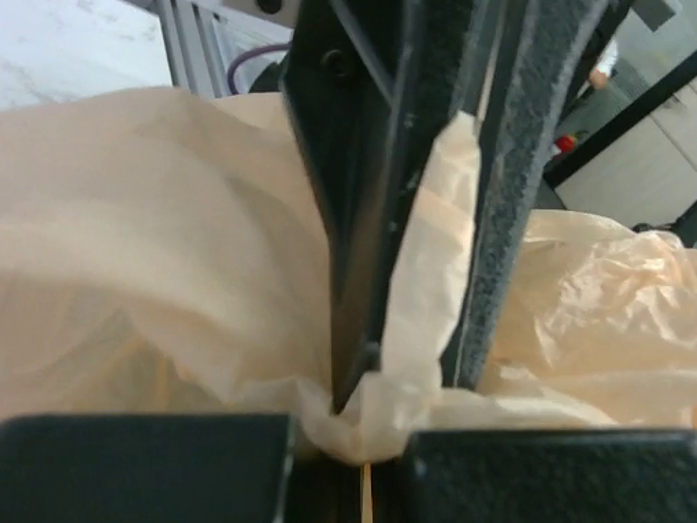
- checking depth order, the surface at (616,119) or the surface at (321,196) nearer the camera?
- The surface at (321,196).
- Of the surface at (593,166) and the surface at (469,448), which has the smaller depth?
- The surface at (469,448).
- I'd like the distance from the camera to the surface at (507,32).
- Roughly 0.054 m.
- How far is the surface at (469,181) from where the picture was taken?
- Roughly 0.050 m.
- Are the camera and the surface at (348,297) separated by more than 0.09 m? Yes or no?
- No.
